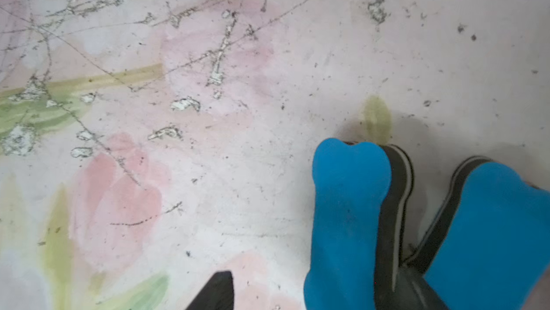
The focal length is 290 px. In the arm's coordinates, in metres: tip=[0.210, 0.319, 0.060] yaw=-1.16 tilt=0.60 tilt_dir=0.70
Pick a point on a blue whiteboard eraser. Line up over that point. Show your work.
Blue whiteboard eraser: at (345, 248)
Spot straight below the gripper: (323, 261)
Gap right in the picture ≈ 0.008 m
Gap up in the picture ≈ 0.006 m
Picture right, in the arm's axes = (cos(yaw), sin(yaw)) = (cos(-1.16), sin(-1.16)) = (0.399, -0.917)
Picture up, in the arm's axes = (-sin(yaw), cos(yaw)) = (0.917, 0.399)
Move = gap right × picture right + gap up × picture up = 0.008 × (0.399, -0.917) + 0.006 × (0.917, 0.399) = (0.009, -0.005) m
Goal = tip + move = (0.210, 0.319) + (0.009, -0.005) = (0.219, 0.314) m
Distance to move = √(0.009² + (-0.005)²) = 0.010 m
Already lined up (within 0.02 m)? 0.010 < 0.02, so yes
